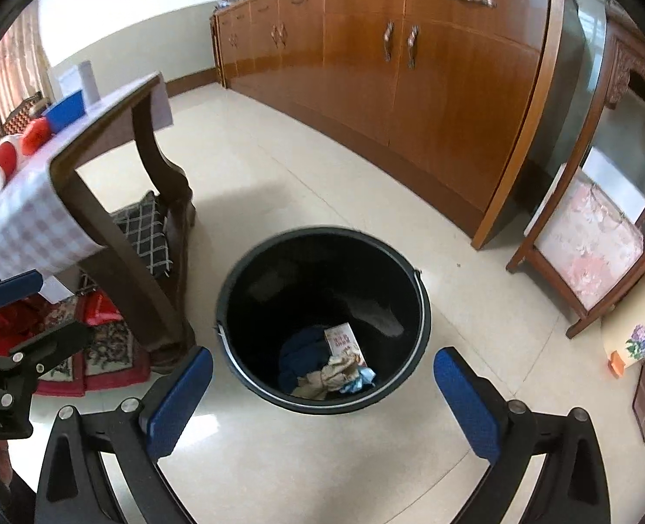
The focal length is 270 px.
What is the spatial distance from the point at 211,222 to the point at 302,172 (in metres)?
0.357

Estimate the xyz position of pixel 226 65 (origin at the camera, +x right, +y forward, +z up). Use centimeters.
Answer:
(-77.0, 161.7, 160.4)

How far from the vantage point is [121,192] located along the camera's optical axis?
881 millimetres

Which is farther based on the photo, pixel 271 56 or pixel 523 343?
pixel 271 56

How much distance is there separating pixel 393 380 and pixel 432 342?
315 mm

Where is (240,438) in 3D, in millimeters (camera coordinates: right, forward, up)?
(-147, 380, -311)

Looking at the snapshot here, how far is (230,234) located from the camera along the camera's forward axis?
2.274 feet

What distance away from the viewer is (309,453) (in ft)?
1.207

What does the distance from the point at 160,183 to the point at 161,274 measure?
0.280 meters

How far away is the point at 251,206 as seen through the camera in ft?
2.520

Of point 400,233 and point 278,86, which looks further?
point 278,86

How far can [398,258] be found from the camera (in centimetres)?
32.7

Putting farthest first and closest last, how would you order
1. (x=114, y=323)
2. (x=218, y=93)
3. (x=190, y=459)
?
(x=218, y=93) → (x=114, y=323) → (x=190, y=459)

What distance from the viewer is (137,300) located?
316 millimetres

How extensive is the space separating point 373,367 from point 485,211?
498 mm

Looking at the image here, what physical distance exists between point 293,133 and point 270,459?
46.58 inches

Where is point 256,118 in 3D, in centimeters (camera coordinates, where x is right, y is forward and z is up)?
(-35.9, 126.8, 78.5)

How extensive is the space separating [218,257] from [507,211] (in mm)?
800

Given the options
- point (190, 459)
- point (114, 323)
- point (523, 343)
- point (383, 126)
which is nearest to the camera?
point (190, 459)

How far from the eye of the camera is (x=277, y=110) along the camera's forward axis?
52.25 inches

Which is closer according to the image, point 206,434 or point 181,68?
point 206,434

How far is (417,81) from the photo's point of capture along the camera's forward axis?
0.560 metres

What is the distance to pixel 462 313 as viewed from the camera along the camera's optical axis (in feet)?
1.769
